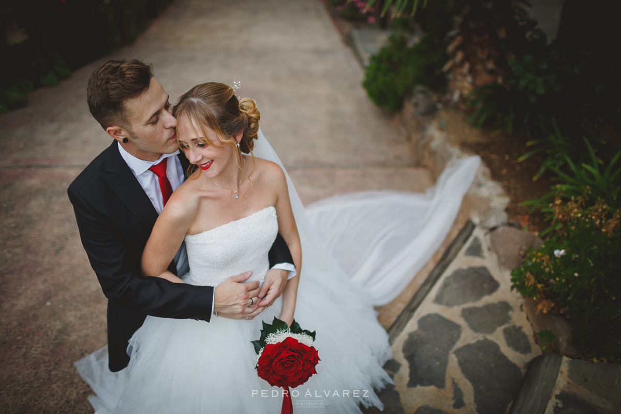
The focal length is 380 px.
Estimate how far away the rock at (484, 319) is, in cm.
256.1
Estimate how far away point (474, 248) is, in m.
3.012
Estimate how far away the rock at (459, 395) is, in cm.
214.2
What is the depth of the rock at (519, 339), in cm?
241.0
